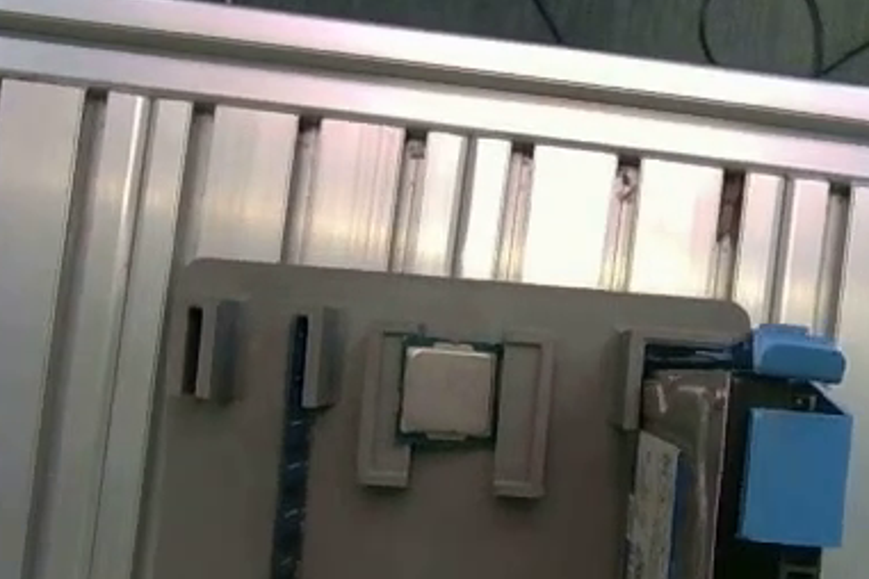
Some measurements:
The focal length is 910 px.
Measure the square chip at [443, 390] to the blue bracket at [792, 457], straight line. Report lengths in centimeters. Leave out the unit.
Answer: 16.4
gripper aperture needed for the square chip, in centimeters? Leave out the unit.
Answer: 3.2
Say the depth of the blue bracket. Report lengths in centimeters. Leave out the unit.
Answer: 17.7
